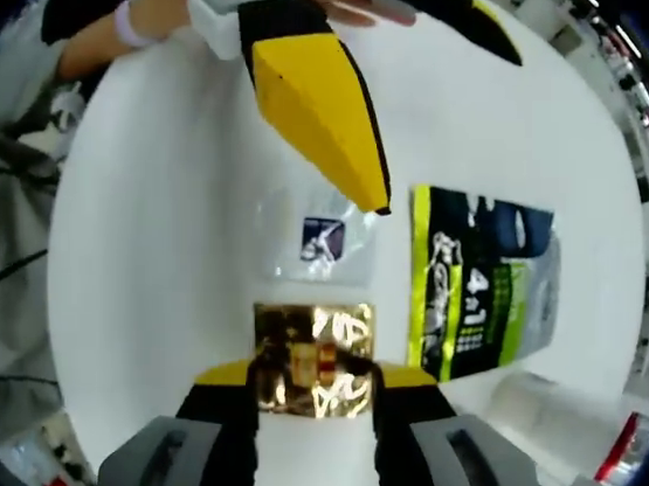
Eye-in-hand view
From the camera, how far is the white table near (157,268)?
About 11.7 cm.

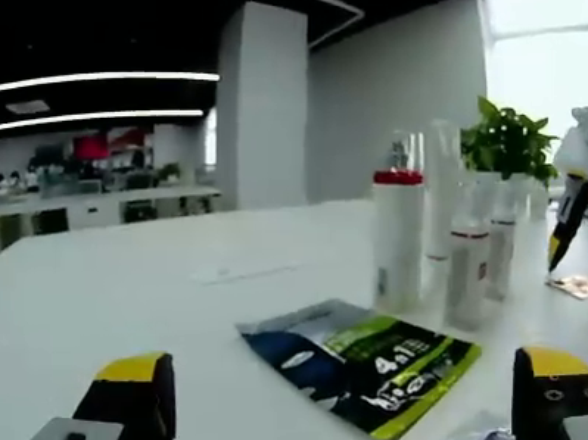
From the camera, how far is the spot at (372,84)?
About 305.4 cm.

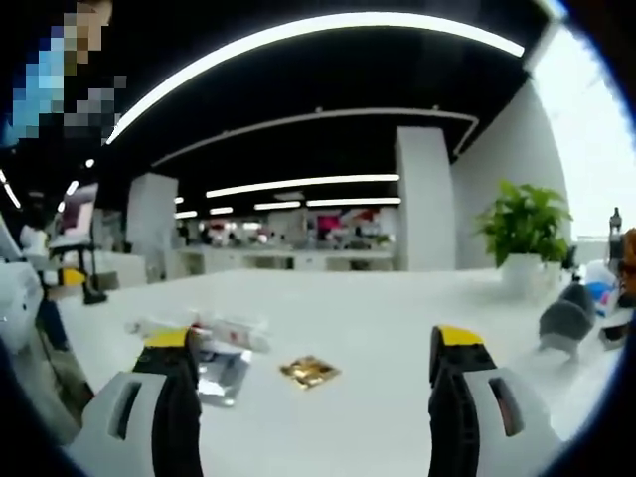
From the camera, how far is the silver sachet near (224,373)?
About 21.5 cm.

